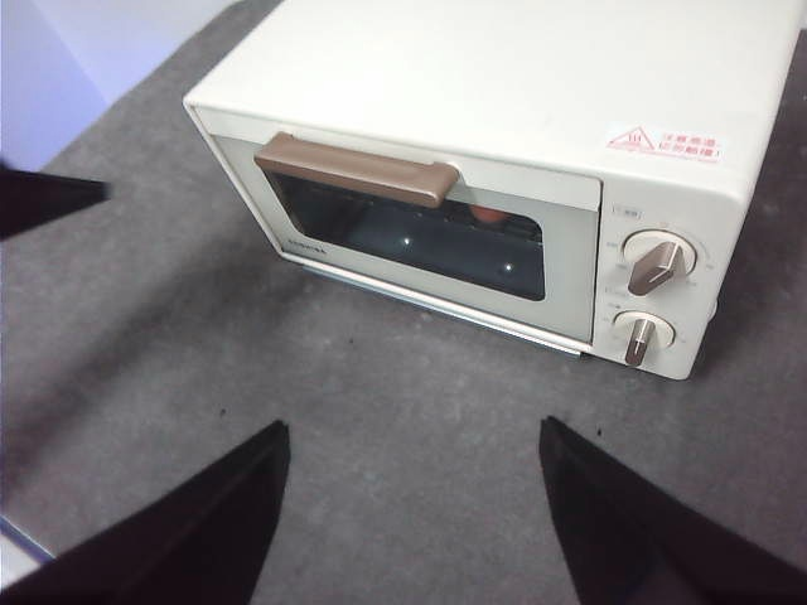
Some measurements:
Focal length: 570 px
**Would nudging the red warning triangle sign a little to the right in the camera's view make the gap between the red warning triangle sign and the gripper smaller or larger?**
larger

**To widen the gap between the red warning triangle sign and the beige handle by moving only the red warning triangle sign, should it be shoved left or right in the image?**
right

